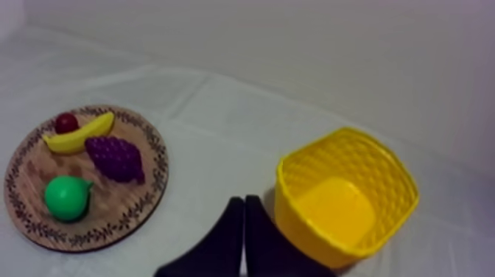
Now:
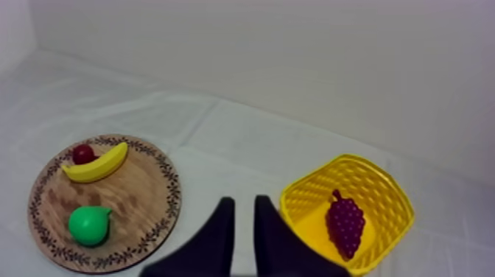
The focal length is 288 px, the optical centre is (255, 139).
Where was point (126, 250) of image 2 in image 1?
[106, 226]
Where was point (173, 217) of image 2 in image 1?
[159, 191]
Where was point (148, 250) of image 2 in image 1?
[130, 227]
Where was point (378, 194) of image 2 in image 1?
[379, 174]
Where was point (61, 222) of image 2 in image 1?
[38, 195]
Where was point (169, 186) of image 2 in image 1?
[155, 158]
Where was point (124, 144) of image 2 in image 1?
[110, 114]
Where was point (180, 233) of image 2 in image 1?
[165, 208]
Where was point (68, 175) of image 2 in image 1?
[49, 146]
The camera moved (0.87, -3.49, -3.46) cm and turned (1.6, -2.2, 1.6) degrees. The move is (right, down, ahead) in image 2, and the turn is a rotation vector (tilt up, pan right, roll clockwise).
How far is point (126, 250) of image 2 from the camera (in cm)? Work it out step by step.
Match in image 1: (106, 226)
Lens distortion: too large to triangulate
Depth by eye ≈ 39.0 cm
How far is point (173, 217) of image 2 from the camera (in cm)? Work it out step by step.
Match in image 1: (159, 191)
Lens distortion: too large to triangulate
Depth by eye ≈ 44.6 cm
